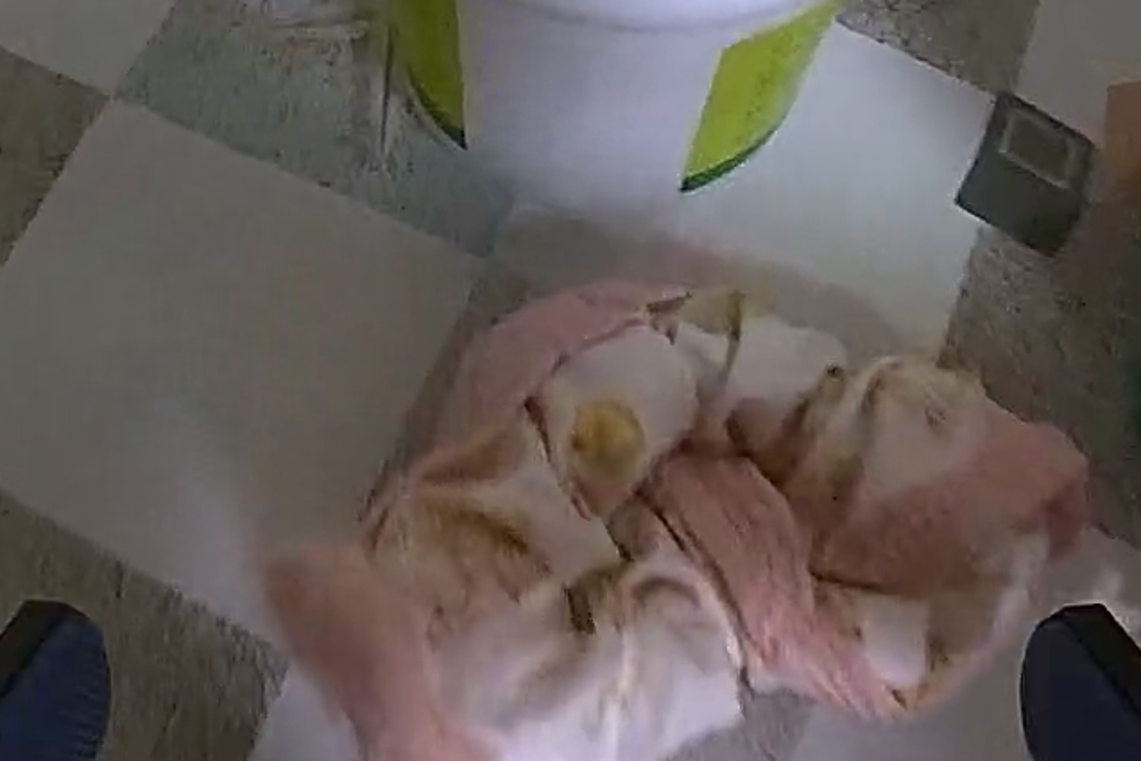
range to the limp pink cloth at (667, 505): 12.3 cm
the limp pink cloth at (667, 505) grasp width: 5.3 cm
